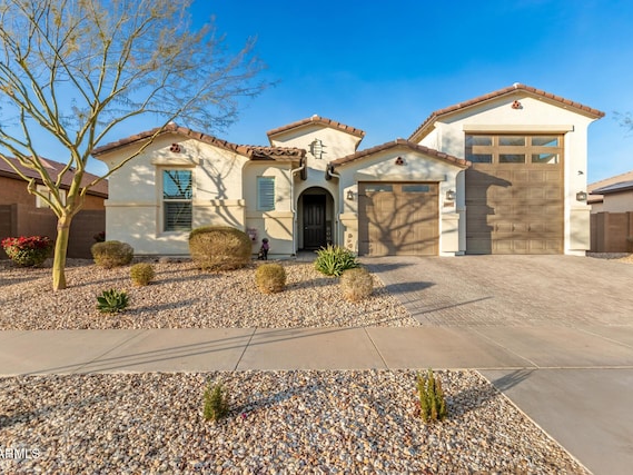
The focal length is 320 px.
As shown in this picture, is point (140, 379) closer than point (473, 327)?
Yes

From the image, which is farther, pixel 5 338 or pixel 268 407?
pixel 5 338

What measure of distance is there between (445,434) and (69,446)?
120 inches

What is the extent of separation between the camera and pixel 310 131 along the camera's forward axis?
1535cm

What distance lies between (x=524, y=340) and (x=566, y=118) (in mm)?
12595

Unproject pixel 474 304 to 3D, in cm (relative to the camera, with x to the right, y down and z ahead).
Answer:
(342, 145, 693)

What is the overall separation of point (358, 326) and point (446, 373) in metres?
2.03

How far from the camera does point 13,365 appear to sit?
13.4 feet

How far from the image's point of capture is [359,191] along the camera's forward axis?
488 inches

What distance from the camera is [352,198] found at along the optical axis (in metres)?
12.2

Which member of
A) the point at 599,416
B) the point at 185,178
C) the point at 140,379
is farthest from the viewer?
the point at 185,178

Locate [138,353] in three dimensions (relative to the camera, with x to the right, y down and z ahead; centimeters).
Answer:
(-249, 162, 447)

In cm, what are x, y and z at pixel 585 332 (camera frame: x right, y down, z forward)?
(453, 159, 537)

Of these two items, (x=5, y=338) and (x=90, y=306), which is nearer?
(x=5, y=338)

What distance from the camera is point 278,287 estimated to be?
7306 mm

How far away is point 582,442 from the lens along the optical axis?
103 inches

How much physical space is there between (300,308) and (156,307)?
116 inches

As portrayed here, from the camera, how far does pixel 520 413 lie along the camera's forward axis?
2996mm

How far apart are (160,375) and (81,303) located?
167 inches

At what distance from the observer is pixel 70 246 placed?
499 inches

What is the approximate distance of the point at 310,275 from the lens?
28.3 ft

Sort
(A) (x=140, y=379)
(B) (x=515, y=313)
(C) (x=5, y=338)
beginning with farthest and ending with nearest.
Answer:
1. (B) (x=515, y=313)
2. (C) (x=5, y=338)
3. (A) (x=140, y=379)

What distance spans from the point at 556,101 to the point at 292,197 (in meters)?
11.4
